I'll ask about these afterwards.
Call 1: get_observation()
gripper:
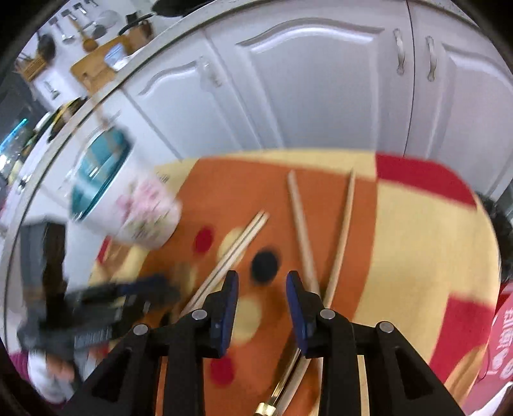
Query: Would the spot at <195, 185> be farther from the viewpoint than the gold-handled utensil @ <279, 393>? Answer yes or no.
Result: yes
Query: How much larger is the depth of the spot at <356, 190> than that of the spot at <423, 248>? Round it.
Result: roughly 5 centimetres
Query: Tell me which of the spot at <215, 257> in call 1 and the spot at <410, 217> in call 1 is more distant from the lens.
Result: the spot at <215, 257> in call 1
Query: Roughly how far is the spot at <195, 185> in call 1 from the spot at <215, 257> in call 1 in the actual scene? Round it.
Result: roughly 12 centimetres
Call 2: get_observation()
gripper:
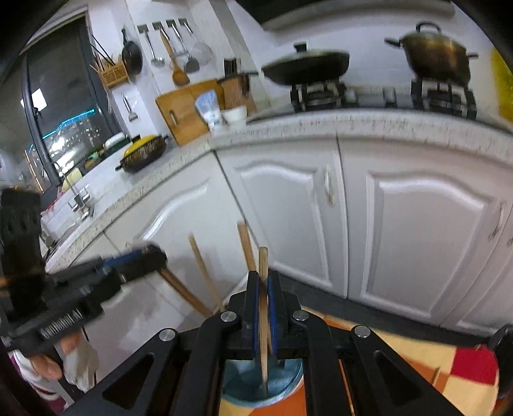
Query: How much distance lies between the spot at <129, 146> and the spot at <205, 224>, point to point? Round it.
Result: roughly 55 centimetres
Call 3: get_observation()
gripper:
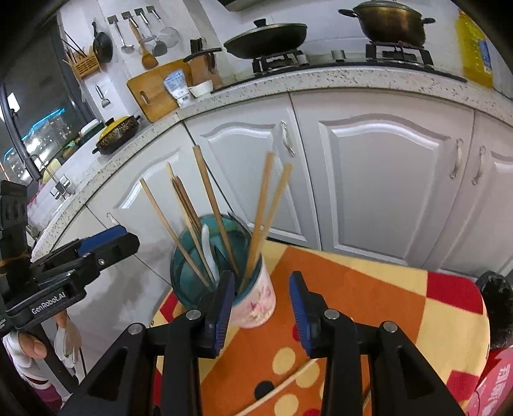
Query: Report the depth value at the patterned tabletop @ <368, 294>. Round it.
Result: roughly 25 centimetres
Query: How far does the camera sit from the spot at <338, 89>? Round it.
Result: roughly 32 centimetres
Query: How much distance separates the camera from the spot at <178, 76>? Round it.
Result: roughly 70 centimetres
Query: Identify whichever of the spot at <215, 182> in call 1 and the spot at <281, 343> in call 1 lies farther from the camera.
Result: the spot at <215, 182> in call 1
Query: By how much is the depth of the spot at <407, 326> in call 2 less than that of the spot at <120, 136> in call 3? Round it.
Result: 14 centimetres
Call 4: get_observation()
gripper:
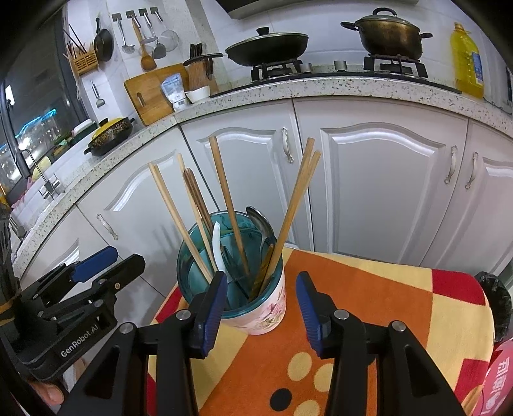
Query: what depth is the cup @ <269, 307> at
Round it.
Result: roughly 19 centimetres
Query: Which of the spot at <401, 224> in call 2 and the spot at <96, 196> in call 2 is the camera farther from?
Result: the spot at <96, 196> in call 2
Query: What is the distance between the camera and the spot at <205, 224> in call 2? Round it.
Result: roughly 72 centimetres
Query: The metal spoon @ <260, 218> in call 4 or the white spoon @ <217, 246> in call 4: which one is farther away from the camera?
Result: the white spoon
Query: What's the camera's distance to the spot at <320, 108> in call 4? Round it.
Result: roughly 39 centimetres
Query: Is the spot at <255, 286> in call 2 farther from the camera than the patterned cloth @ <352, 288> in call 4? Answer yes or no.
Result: no
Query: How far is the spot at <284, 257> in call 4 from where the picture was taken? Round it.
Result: roughly 34 centimetres
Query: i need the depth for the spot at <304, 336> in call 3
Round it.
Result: roughly 7 centimetres
